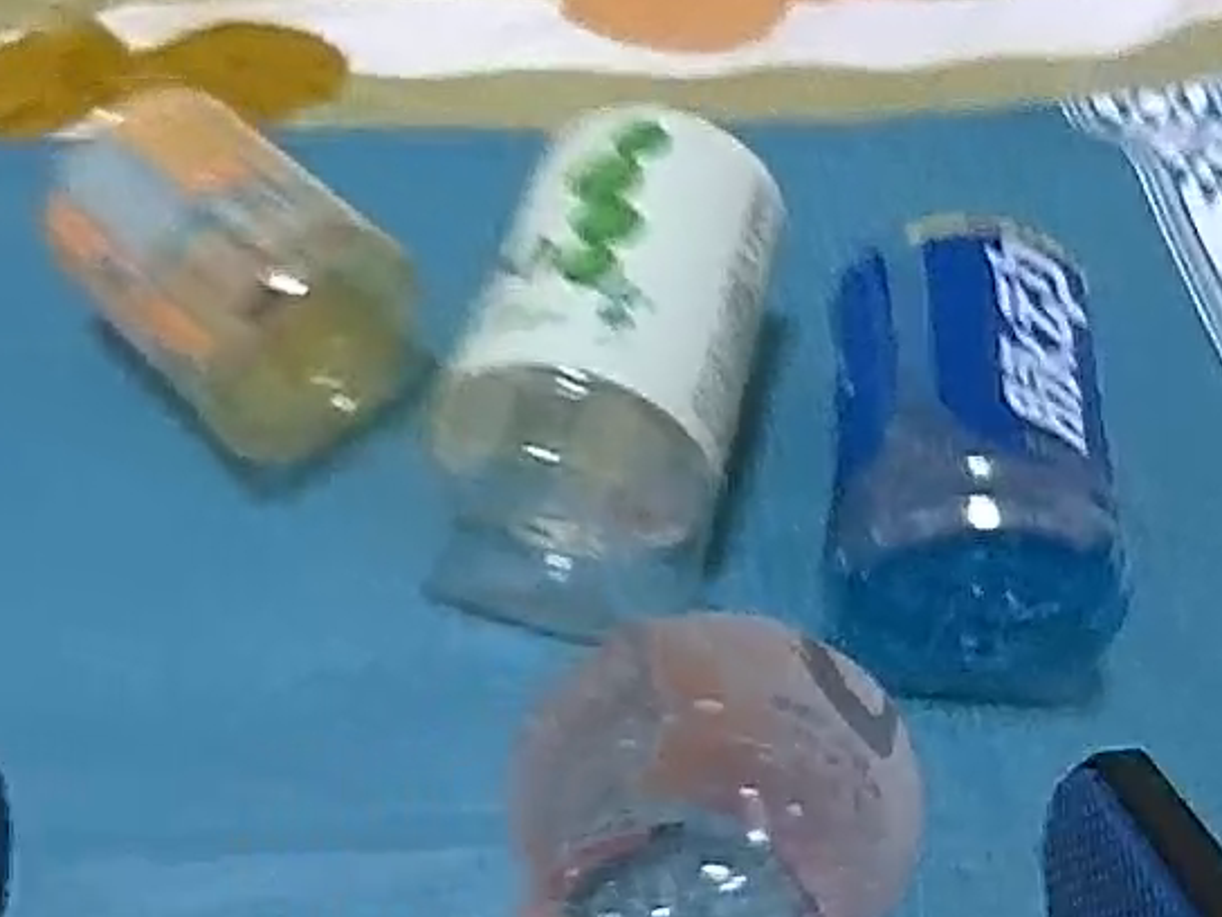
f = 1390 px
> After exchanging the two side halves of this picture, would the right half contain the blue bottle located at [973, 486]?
no
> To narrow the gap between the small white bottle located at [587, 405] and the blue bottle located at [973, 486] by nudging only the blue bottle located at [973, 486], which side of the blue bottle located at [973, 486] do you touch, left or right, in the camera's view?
right
